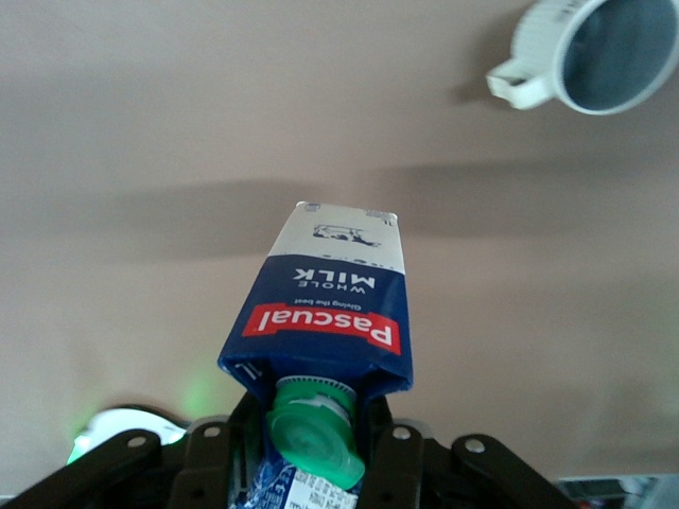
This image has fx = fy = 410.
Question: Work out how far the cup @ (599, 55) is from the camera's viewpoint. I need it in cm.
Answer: 34.2 cm

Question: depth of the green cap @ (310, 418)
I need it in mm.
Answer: 126 mm

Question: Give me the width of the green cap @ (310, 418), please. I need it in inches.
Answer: 1.0 in

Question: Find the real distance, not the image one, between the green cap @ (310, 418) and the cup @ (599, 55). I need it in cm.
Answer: 38.2 cm

